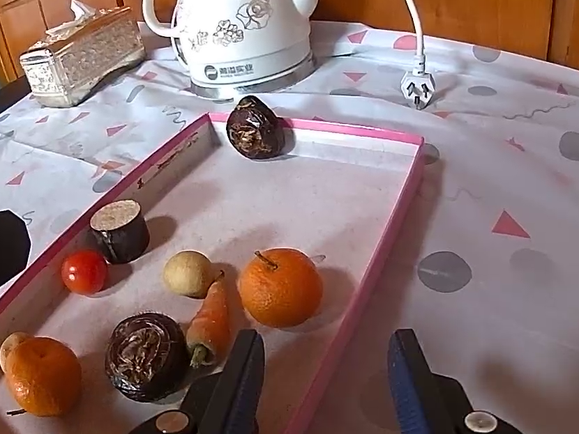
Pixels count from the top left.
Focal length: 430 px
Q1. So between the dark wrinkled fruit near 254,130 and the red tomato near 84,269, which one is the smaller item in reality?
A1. The red tomato.

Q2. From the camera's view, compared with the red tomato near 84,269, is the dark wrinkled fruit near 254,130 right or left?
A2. Right.

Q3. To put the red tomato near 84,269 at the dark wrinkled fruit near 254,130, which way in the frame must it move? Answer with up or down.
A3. Up.

